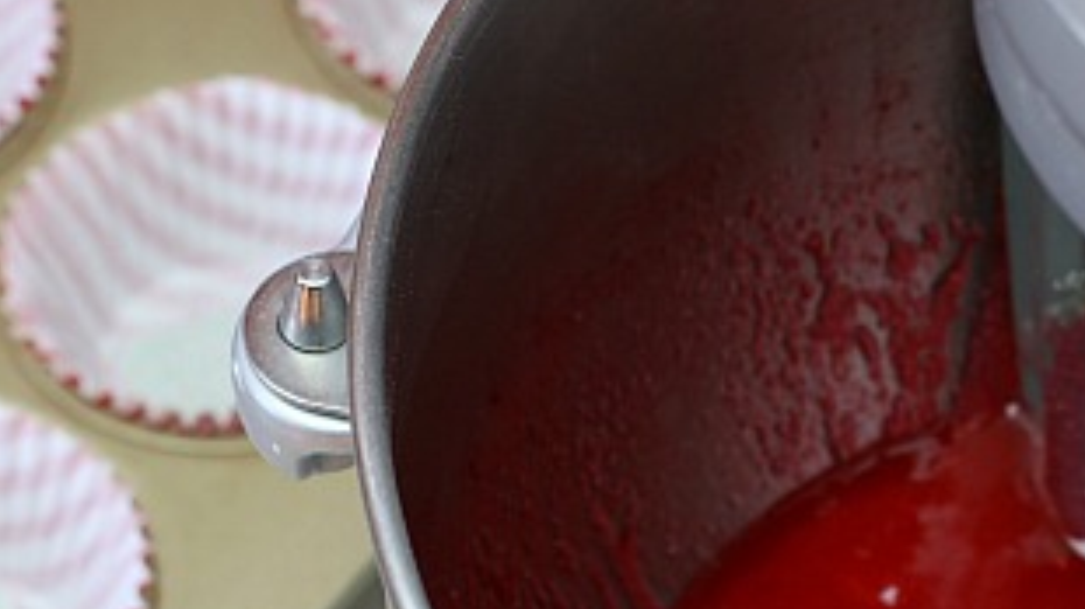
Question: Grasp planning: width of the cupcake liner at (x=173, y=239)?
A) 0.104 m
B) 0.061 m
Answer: B)

